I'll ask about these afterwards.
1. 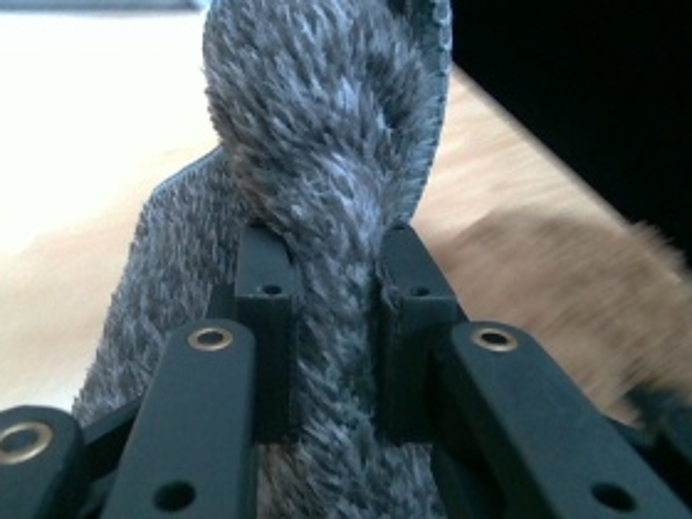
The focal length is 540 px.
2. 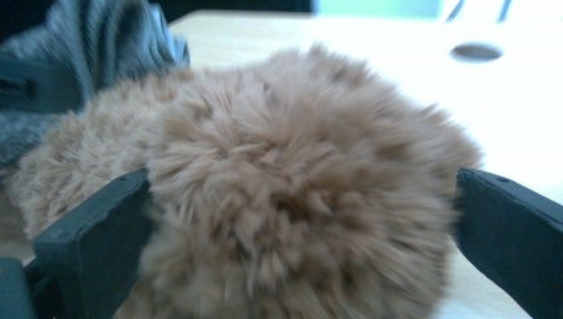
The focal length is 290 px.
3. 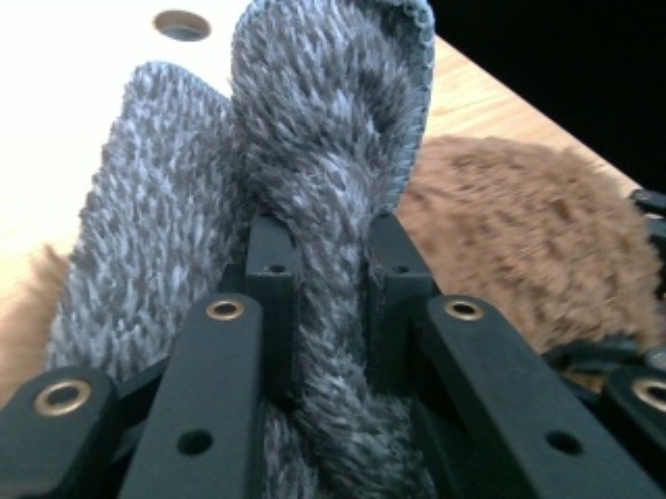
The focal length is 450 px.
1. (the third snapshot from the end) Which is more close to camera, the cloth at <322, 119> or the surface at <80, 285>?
The cloth at <322, 119>.
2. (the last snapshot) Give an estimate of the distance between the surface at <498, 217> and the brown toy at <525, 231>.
11 mm.
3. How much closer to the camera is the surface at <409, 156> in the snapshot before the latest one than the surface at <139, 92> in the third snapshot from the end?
305 mm.
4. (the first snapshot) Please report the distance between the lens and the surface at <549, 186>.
521 mm.
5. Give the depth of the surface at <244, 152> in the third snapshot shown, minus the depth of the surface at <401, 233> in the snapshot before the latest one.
34 mm.
